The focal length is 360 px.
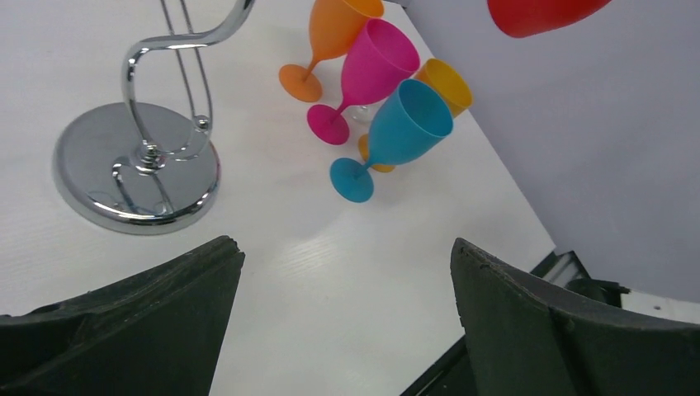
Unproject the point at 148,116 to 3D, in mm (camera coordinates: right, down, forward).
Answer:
(-216, -90, 372)

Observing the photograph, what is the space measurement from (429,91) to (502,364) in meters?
0.38

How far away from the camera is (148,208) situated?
333 mm

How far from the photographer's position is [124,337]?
0.08 metres

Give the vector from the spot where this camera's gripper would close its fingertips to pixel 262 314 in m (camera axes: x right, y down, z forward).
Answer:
(-0.089, 0.099, 0.216)

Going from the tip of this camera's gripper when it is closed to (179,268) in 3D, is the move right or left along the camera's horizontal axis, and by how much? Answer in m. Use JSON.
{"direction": "left", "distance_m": 0.046}

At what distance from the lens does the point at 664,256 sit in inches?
26.11

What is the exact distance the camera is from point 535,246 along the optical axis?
0.73 m

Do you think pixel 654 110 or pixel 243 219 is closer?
pixel 243 219

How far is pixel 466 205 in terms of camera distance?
66.0cm

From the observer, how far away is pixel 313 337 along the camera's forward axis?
0.39m

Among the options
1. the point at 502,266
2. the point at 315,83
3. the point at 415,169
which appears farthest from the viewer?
the point at 415,169

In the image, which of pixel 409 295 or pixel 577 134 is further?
pixel 577 134

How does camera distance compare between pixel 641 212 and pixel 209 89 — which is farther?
pixel 641 212

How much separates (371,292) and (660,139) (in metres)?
0.60

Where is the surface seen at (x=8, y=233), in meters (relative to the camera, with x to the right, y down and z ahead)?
(-0.277, 0.025, 0.283)

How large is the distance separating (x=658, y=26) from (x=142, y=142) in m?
0.80

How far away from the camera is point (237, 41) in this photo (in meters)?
0.52

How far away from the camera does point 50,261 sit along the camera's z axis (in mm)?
290

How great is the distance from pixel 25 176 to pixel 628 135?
34.62 inches

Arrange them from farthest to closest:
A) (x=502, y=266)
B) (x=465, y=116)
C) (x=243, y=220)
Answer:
(x=465, y=116) > (x=243, y=220) > (x=502, y=266)

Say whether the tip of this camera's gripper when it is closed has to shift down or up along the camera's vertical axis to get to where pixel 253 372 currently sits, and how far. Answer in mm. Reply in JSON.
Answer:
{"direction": "down", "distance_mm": 144}

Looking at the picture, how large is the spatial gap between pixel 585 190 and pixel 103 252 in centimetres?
81.7

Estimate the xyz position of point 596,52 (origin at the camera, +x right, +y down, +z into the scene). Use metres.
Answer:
(0.458, -0.284, 0.670)

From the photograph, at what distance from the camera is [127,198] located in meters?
0.33

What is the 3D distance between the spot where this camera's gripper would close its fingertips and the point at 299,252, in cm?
28.2

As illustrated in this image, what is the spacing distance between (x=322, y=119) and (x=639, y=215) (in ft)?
2.05
